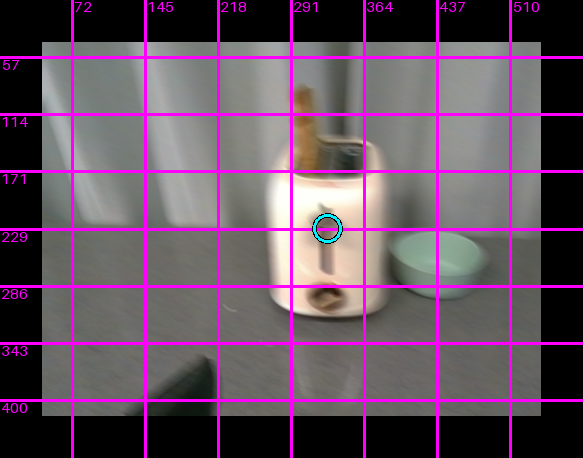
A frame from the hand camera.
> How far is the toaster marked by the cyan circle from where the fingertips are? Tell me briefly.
approx 34.1 cm
